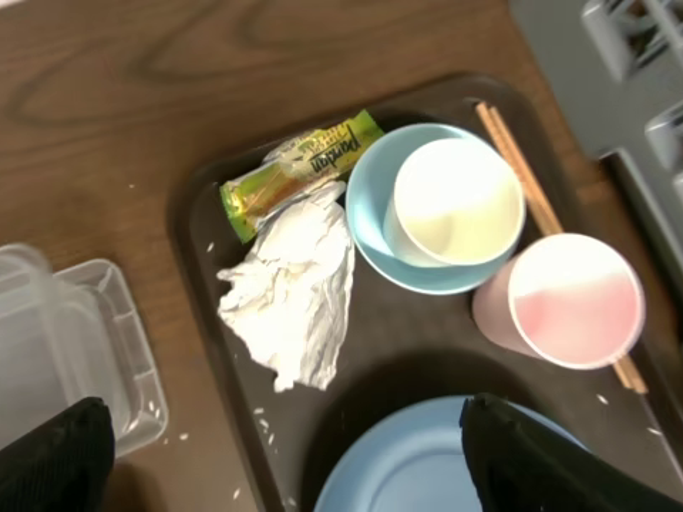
### Considering the white cup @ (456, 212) and the yellow-green snack wrapper, which is farther from the gripper's fingertip position?
the yellow-green snack wrapper

### In image coordinates, is the blue dish @ (448, 279) located right or left of the yellow-green snack wrapper?
right

### Going by the picture alone, is the yellow-green snack wrapper up or down from the blue dish @ (448, 279)? One word.
up

